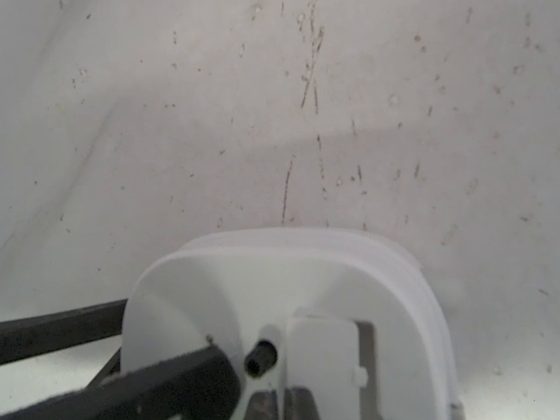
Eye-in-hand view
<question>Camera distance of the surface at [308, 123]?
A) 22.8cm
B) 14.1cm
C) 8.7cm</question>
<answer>B)</answer>
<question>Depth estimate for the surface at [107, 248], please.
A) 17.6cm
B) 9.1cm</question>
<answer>A)</answer>
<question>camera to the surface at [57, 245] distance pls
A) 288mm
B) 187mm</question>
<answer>B)</answer>
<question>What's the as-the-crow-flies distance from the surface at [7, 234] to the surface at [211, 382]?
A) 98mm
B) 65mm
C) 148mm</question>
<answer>C)</answer>
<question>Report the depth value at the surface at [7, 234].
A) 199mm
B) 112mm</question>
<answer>A)</answer>
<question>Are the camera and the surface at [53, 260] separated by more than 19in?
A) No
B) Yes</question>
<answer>A)</answer>
